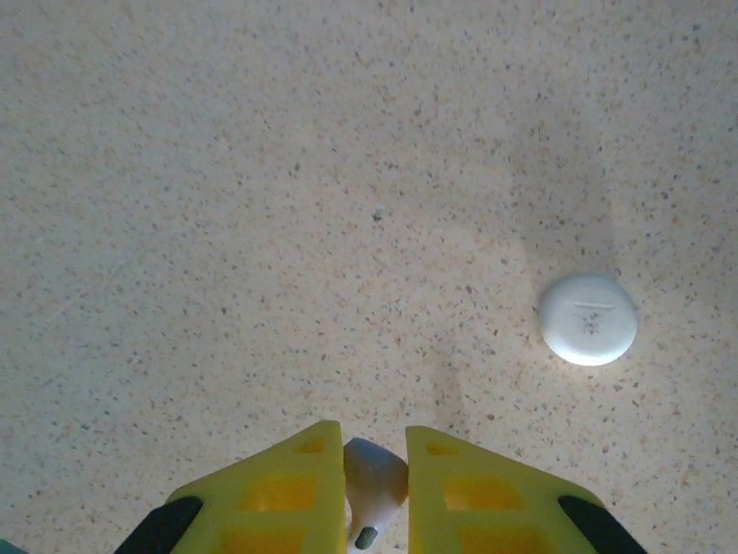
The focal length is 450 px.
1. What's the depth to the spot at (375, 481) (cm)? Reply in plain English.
The spot at (375, 481) sits about 9.6 cm away.
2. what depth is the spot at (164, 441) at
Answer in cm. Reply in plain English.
It's about 28.8 cm away.
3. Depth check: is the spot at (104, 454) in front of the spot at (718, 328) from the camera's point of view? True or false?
False
